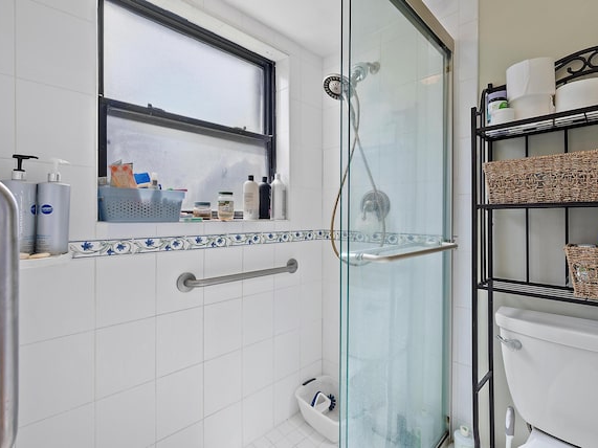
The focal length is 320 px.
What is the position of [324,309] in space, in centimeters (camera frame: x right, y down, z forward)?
(15, 51, 194)

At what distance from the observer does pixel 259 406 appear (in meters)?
1.57

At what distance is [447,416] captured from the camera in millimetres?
1424

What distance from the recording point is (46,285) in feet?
3.21

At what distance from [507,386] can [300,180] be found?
1296 mm

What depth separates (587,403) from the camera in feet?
3.11

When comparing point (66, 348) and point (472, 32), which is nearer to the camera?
point (66, 348)

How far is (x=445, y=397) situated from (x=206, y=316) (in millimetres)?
1094

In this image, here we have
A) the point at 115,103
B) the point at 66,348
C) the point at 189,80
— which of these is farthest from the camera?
the point at 189,80

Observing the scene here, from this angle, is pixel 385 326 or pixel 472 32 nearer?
pixel 385 326

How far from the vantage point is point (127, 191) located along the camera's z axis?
1.13 m

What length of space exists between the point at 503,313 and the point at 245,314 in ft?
3.43

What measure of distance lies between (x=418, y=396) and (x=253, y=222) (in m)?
1.00

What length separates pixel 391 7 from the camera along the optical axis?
1.03 m

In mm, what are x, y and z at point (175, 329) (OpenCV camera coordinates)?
(-478, 408, 1267)

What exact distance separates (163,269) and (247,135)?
2.67 ft

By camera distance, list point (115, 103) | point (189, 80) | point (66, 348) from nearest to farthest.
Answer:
point (66, 348) < point (115, 103) < point (189, 80)

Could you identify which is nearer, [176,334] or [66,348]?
[66,348]

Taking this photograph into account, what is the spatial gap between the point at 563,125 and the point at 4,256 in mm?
1435

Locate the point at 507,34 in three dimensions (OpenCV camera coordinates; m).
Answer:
(0.80, -0.72, 1.22)

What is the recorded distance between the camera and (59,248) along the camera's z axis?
35.2 inches

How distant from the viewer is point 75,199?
1040 millimetres

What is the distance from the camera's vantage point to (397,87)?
3.52ft
